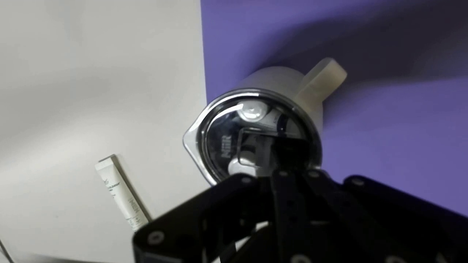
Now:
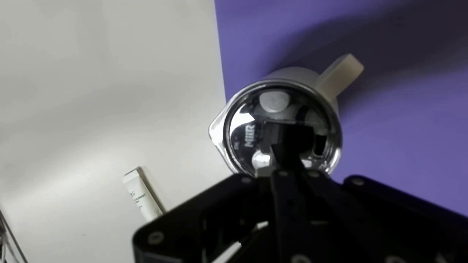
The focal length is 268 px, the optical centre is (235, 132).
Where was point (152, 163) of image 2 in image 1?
[127, 152]
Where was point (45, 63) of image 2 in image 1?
[10, 36]
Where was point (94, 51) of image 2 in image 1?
[65, 28]
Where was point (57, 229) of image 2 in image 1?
[28, 210]
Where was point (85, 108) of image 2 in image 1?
[55, 89]
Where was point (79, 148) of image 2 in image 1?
[49, 131]
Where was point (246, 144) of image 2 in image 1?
[223, 154]
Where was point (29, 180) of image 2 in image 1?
out of view
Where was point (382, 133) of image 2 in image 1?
[363, 142]
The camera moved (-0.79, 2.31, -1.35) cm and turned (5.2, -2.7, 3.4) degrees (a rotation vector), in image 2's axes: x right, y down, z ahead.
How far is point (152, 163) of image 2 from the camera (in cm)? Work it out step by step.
In image 1: (127, 152)
Lens distortion: small
Corrected for the turn = (127, 152) rotated by (-5.2, 2.7, -3.4) degrees = (142, 182)
Shift in y = 182 - 163 = 19 px
Pixels from centre = 182 - 132 = 50 px
Depth = (focal length × move down - pixels from centre × move ahead) / shift = (268 × 2.31 - 50 × (-1.35)) / 19 = (619.08 - (-67.5)) / 19 = 686.58 / 19 = 36.1 cm
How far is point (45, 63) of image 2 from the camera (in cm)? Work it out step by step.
In image 1: (10, 36)
Lens distortion: small
Corrected for the turn = (10, 36) rotated by (-5.2, 2.7, -3.4) degrees = (32, 78)
Shift in y = 78 - 63 = 15 px
Pixels from centre = 78 - 132 = -54 px
Depth = (focal length × move down - pixels from centre × move ahead) / shift = (268 × 2.31 - (-54) × (-1.35)) / 15 = (619.08 - 72.9) / 15 = 546.18 / 15 = 36.4 cm
